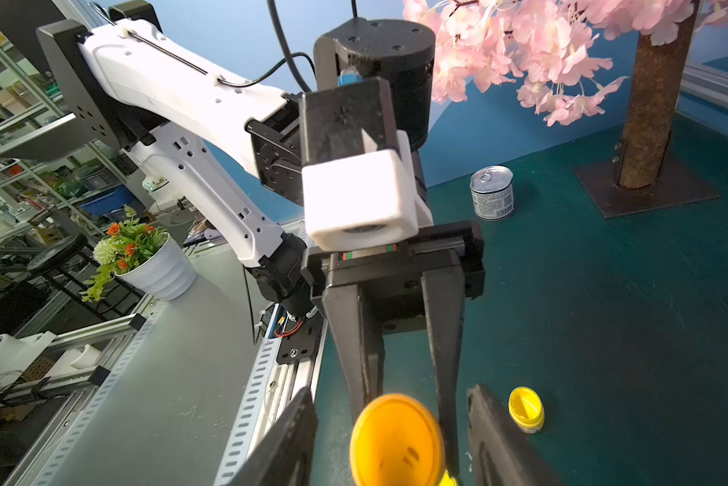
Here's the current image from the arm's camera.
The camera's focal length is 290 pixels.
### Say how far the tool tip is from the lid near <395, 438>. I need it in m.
Distance is 0.015m.

